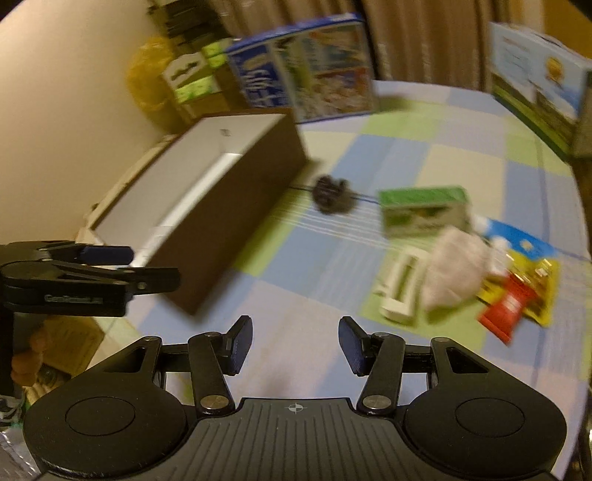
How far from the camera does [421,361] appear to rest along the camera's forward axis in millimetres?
81

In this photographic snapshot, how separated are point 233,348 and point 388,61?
163.9 centimetres

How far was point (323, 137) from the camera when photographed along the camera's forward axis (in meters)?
0.51

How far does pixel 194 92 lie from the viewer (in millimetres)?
1096

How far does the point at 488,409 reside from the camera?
1.79 inches

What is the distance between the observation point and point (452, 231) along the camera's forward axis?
23.2 cm

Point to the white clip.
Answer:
[402,289]

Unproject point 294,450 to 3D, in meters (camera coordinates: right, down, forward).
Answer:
(0.000, 0.037, 0.043)

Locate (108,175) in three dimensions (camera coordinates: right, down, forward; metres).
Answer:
(-1.160, -0.487, 1.392)

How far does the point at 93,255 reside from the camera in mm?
209

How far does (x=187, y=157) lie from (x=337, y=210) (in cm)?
33.5

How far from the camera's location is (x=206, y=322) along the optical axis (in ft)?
1.11

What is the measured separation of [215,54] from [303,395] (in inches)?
64.40

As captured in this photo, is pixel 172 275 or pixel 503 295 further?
pixel 503 295

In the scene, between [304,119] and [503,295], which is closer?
[503,295]

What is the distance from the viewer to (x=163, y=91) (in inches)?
49.83

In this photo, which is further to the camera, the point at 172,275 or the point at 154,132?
the point at 154,132

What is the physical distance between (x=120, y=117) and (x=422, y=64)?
1766 mm
